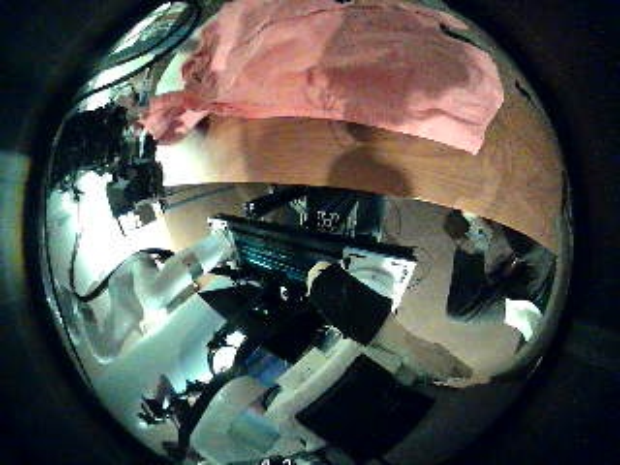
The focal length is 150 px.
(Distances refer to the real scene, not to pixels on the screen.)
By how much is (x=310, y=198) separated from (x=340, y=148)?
534mm

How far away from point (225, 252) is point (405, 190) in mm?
480

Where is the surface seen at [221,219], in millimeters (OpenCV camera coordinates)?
(-263, -28, 428)

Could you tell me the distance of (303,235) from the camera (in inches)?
12.33

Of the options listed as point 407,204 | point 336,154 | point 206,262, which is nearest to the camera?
point 336,154

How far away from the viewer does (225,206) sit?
1583mm

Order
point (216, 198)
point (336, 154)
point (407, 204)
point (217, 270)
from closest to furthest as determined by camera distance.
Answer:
point (336, 154)
point (217, 270)
point (407, 204)
point (216, 198)

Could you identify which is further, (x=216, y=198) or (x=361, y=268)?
(x=216, y=198)

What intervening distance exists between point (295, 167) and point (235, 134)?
13.7 centimetres

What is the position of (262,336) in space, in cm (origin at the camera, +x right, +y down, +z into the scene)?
(-9.5, 24.5, 27.8)

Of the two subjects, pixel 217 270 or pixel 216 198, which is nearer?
pixel 217 270

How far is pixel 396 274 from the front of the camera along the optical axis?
227 mm

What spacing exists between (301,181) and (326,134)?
2.71 inches

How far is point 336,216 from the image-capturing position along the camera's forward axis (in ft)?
0.988

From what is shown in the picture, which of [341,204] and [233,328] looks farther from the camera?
[341,204]

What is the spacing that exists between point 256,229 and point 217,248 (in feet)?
0.520

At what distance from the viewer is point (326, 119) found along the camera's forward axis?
0.144m

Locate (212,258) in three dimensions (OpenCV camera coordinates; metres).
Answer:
(-0.275, 0.089, 0.386)

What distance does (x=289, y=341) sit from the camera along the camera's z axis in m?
0.277

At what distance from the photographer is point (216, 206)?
1.696 metres

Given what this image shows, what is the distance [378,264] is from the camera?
0.778 ft

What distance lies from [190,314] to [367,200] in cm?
98.1

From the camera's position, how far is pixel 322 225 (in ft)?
1.063
